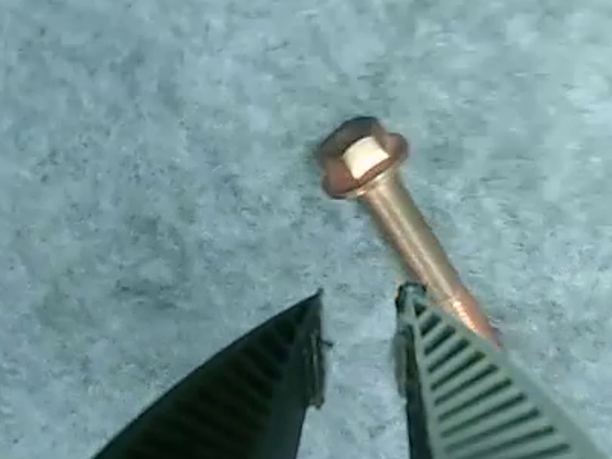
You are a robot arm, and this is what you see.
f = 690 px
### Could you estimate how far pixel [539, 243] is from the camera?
15.7 centimeters

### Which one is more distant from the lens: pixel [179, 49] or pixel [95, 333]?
pixel [95, 333]

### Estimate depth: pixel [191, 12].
14.9 centimeters

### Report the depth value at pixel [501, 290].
16.4 centimeters

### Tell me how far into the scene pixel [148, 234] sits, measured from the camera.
17.7 centimeters

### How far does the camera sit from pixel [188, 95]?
15.7 centimeters

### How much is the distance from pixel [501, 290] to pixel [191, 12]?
9.5 centimeters

